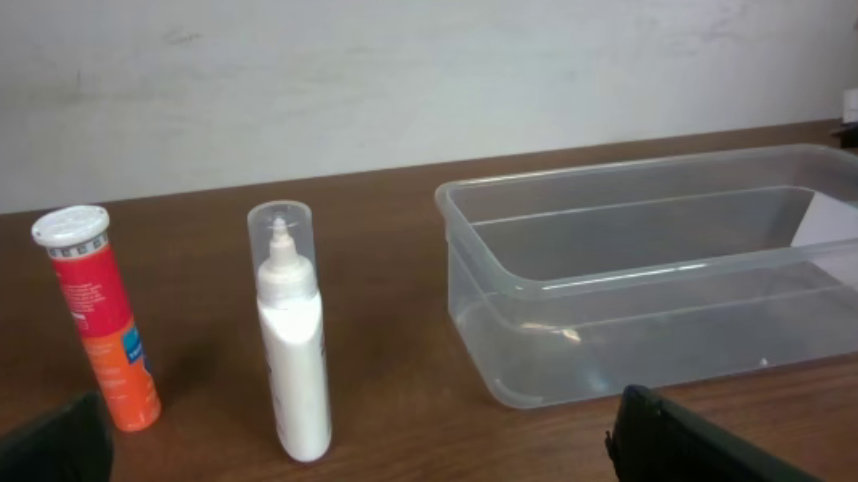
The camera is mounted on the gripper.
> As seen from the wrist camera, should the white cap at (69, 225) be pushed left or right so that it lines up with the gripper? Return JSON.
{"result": "right"}
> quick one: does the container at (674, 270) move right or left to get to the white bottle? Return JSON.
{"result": "left"}
